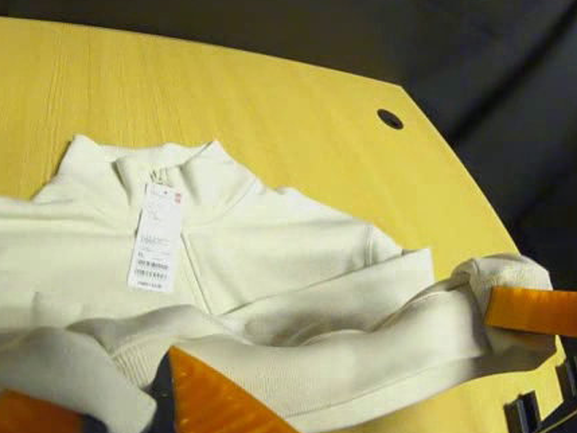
Point (416,260) — depth?
Options: 84 cm | 43 cm
43 cm
In three-dimensional space, how far apart are point (62,112) and the cream garment near (137,273)?
Options: 14 cm | 23 cm | 38 cm | 64 cm
23 cm
Let me know the depth of point (249,363).
Options: 4 cm | 15 cm | 2 cm | 8 cm
15 cm
